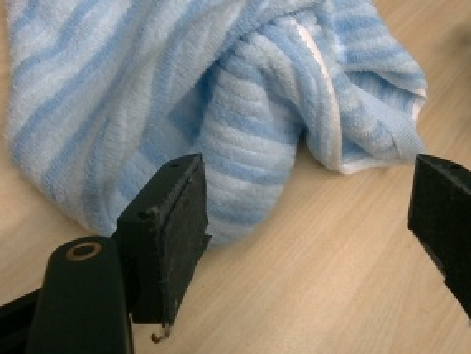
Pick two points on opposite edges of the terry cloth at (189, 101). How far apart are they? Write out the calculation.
Physical size ≈ 23.5 cm
Endpoints: (10, 101), (423, 101)
Size in pixels = 423 - 10 = 413 px
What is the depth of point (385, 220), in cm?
20.7
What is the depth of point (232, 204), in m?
0.14
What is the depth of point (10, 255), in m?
0.13
